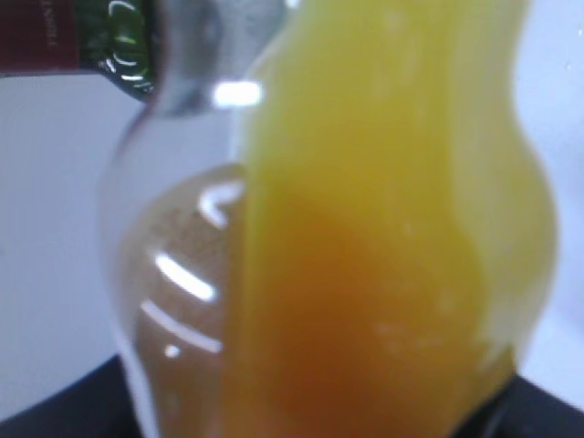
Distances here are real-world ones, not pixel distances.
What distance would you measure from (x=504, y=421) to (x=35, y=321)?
367 mm

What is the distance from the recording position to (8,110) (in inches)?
12.06

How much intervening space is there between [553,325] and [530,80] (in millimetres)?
87

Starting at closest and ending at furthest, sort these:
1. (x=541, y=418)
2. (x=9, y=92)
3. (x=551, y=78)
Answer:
(x=541, y=418) → (x=551, y=78) → (x=9, y=92)

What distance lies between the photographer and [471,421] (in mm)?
70

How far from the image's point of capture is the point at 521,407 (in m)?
0.07

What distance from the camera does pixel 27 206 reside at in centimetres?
32.0

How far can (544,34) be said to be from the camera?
0.501ft

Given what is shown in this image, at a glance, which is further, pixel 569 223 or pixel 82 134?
pixel 82 134

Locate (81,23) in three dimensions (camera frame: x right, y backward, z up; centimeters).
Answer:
(-7.1, -15.1, 6.1)

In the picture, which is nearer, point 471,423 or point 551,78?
point 471,423

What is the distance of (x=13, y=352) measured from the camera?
0.35 m

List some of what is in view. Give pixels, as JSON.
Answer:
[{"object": "bottle", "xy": [383, 229]}]

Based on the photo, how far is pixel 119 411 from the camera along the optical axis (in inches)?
2.65

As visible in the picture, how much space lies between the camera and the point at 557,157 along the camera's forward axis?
15.4cm

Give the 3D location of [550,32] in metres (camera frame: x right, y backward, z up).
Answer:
(0.085, -0.151, 0.058)

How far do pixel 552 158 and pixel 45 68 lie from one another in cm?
17.2

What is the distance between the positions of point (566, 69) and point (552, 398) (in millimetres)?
117
